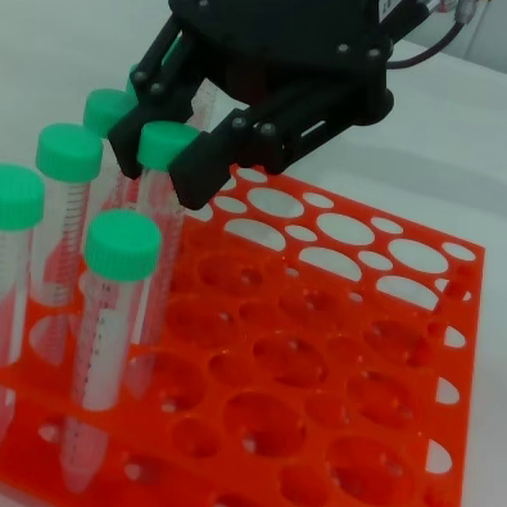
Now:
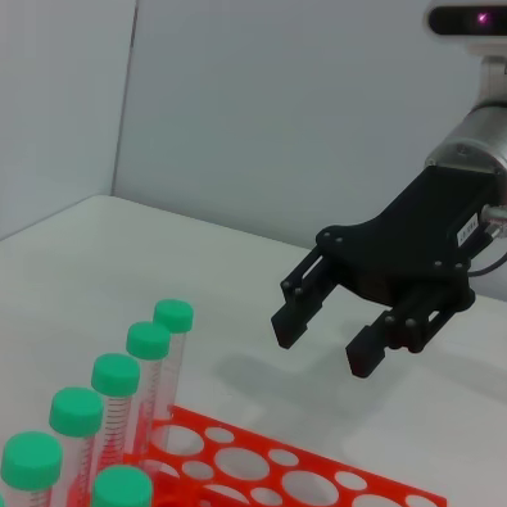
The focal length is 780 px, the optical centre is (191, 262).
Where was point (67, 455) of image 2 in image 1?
[101, 158]
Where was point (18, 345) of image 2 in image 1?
[32, 86]
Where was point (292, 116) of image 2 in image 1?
out of view
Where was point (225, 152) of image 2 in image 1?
out of view
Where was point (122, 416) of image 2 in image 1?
hidden
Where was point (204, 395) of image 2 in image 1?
hidden
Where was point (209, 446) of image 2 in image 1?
[242, 183]
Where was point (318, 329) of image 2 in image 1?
hidden
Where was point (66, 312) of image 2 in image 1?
[82, 59]
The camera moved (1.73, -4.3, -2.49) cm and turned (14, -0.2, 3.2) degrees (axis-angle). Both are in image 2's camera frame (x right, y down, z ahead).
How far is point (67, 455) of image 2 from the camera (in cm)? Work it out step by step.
In image 1: (101, 158)
Lens distortion: small
Without the rotation = (101, 158) rotated by (-14, 0.2, -3.2) degrees = (104, 355)
Parallax in y = 355 - 455 = -100 px
Pixels from centre = 355 - 262 = 93 px
Depth = (focal length × move down - pixels from centre × move ahead) / parallax = (780 × (-4.3) - 93 × (-2.49)) / (-100) = (-3354 - (-231.57)) / (-100) = -3122.43 / (-100) = 31.2 cm
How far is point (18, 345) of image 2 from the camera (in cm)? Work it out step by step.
In image 1: (32, 86)
Lens distortion: small
Without the rotation = (32, 86) rotated by (-14, 0.2, -3.2) degrees = (34, 288)
Parallax in y = 288 - 345 = -57 px
Pixels from centre = 288 - 262 = 26 px
Depth = (focal length × move down - pixels from centre × move ahead) / parallax = (780 × (-4.3) - 26 × (-2.49)) / (-57) = (-3354 - (-64.74)) / (-57) = -3289.26 / (-57) = 57.7 cm
